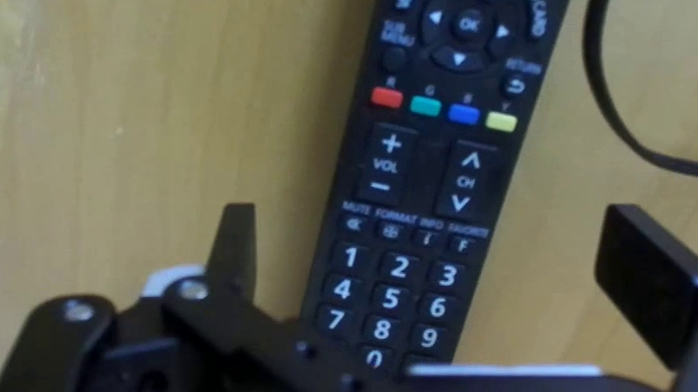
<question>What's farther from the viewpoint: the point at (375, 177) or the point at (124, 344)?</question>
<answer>point at (375, 177)</answer>
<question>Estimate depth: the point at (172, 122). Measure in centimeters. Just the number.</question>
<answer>19.5</answer>
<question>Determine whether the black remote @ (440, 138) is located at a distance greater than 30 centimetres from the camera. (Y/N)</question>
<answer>N.</answer>
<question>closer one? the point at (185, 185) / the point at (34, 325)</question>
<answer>point at (34, 325)</answer>
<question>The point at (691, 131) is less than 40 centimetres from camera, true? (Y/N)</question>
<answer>Y.</answer>
